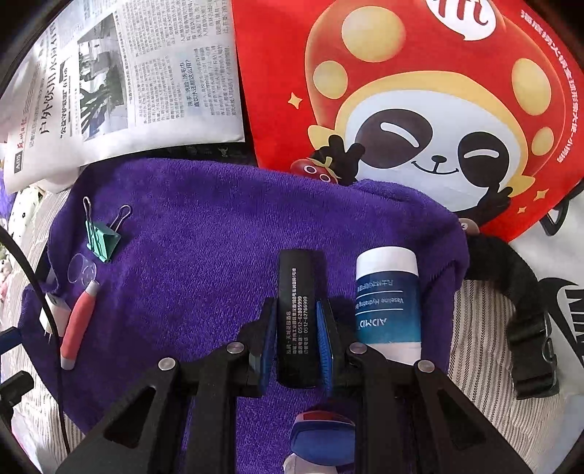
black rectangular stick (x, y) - (294, 317)
